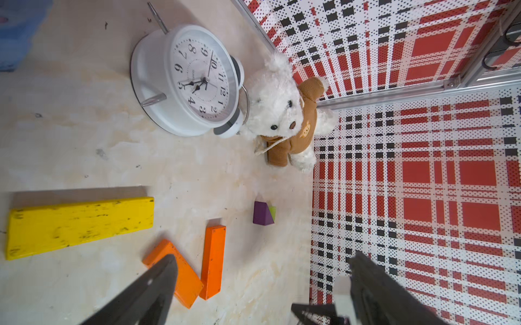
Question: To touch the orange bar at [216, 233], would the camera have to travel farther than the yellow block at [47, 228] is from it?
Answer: yes

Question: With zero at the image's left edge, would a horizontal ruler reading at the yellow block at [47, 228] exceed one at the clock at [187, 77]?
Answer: no

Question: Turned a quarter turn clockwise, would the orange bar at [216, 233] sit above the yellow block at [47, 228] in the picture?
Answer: no

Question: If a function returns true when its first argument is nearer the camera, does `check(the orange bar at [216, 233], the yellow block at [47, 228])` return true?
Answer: no

